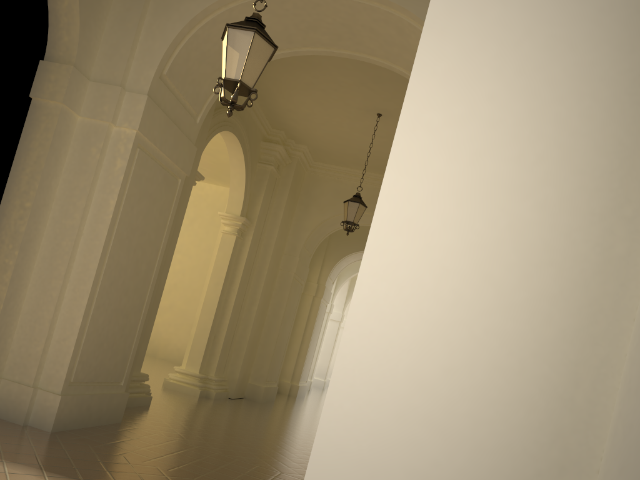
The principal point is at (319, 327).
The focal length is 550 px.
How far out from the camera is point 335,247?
63.0 ft

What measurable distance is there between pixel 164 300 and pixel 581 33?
20.0 m

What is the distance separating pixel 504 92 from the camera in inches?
45.4

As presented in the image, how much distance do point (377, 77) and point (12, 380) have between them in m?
7.56

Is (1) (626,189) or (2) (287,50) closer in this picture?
(1) (626,189)

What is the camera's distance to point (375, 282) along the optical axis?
1.16 metres

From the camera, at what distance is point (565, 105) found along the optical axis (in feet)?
3.70

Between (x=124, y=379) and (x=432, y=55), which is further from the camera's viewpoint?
(x=124, y=379)

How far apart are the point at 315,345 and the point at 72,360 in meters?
14.1

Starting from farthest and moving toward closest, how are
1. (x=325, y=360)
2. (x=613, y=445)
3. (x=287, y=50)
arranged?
(x=325, y=360) → (x=287, y=50) → (x=613, y=445)

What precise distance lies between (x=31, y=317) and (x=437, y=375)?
20.4ft

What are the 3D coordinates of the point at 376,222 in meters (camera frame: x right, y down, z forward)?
(0.12, -0.22, 1.17)

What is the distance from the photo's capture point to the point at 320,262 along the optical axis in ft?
62.8

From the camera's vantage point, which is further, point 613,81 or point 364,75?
point 364,75

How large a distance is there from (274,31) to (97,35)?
85.2 inches

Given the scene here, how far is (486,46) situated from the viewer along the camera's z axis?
117cm

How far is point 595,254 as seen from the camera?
3.58ft

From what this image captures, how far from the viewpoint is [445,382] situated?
1.12 m

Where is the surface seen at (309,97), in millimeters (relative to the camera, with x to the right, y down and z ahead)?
(-209, -4649, 11086)

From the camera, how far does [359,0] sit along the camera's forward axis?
6.24 meters

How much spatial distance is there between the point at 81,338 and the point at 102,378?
822mm

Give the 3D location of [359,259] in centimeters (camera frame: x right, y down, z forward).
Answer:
(144, -250, 2020)

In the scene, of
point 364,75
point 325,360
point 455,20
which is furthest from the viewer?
point 325,360
